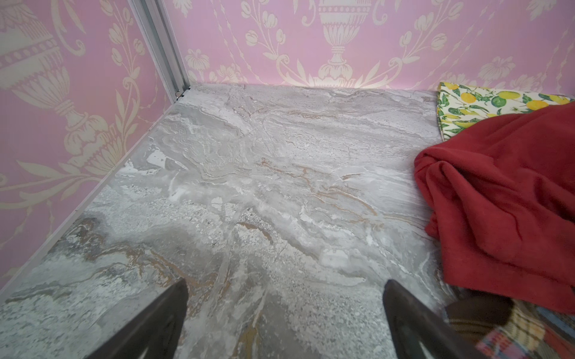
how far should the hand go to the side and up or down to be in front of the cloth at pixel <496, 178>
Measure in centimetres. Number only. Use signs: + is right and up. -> (18.3, 0.9)
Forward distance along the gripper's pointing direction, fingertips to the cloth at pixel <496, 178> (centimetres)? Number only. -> 9.0
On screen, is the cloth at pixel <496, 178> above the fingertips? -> yes
